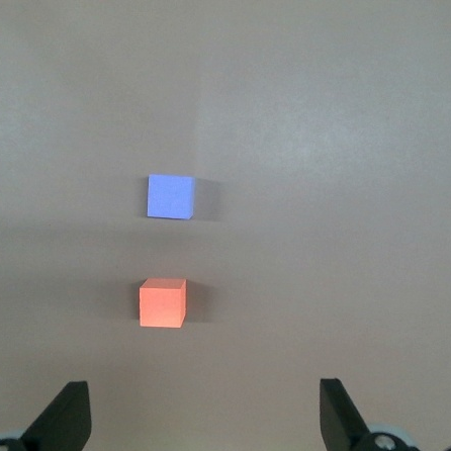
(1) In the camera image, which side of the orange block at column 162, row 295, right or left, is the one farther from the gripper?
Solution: Left
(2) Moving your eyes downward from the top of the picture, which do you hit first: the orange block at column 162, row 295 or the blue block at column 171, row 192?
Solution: The blue block
